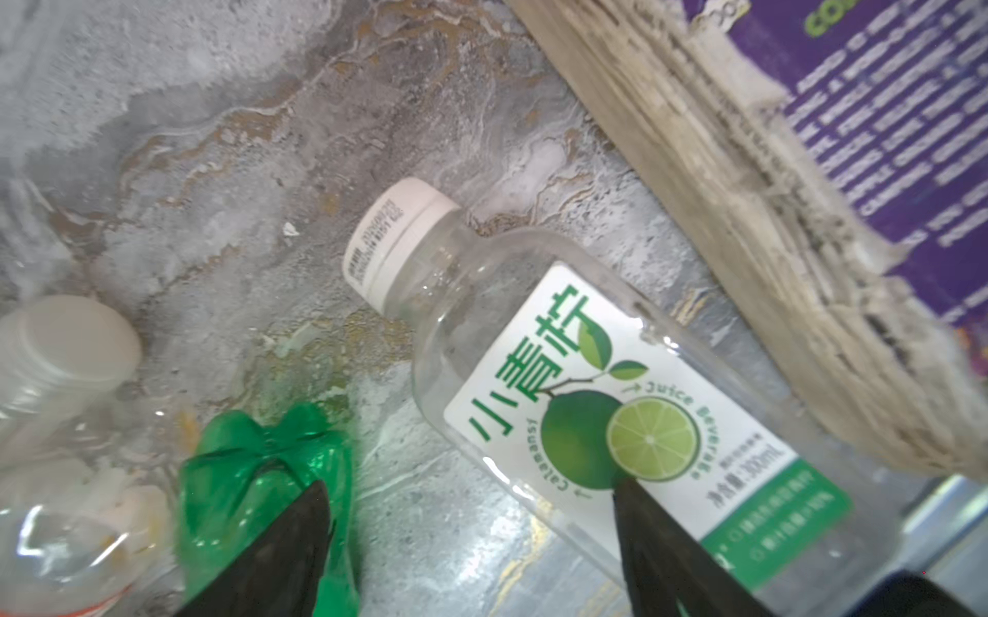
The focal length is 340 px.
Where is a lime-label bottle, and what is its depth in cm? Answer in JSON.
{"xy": [615, 417], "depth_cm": 9.1}
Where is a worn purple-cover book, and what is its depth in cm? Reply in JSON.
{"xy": [749, 213], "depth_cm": 9.5}
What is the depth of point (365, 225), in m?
0.100
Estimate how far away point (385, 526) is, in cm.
15.3
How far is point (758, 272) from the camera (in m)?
0.100
